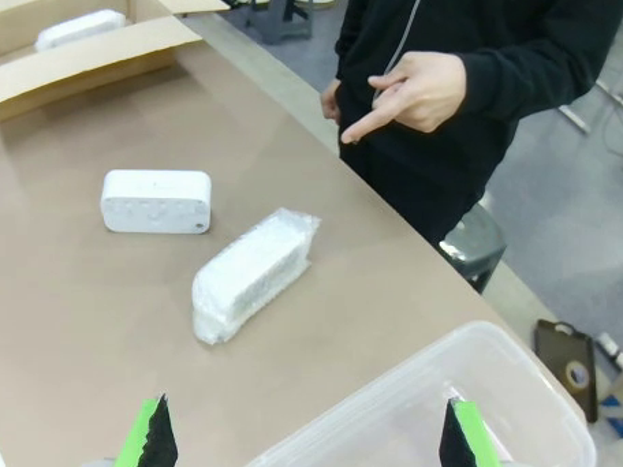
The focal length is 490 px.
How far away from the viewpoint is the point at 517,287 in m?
1.900

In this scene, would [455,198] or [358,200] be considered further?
[455,198]

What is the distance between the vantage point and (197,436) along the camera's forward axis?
1.511 feet

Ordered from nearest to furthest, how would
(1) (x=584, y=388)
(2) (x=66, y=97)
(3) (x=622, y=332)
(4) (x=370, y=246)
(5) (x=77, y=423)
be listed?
(5) (x=77, y=423)
(4) (x=370, y=246)
(2) (x=66, y=97)
(1) (x=584, y=388)
(3) (x=622, y=332)

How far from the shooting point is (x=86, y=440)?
17.06 inches

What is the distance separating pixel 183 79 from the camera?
2.825 ft

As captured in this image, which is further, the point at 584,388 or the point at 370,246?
the point at 584,388

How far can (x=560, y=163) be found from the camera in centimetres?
260.3

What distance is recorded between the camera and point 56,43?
0.788 meters

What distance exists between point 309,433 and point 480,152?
0.548 meters

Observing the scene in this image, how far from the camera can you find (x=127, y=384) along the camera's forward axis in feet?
1.583

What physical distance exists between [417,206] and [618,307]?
1690 millimetres

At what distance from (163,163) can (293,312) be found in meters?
0.307

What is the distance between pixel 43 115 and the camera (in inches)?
29.28

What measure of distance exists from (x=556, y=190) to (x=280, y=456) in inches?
97.25

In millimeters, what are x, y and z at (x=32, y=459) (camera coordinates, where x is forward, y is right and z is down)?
(406, -280, 225)

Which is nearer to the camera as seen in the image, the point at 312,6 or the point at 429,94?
the point at 429,94

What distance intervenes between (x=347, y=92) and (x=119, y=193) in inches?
19.04

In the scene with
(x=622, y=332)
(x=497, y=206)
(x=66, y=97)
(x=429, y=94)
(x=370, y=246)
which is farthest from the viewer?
(x=497, y=206)

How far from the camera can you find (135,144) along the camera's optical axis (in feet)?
2.386

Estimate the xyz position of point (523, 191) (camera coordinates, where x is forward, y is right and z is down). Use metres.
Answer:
(2.346, 1.070, -0.220)

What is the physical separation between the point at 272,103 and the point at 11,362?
59.4 cm

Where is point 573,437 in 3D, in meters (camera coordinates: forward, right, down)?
(0.424, 0.269, 0.200)
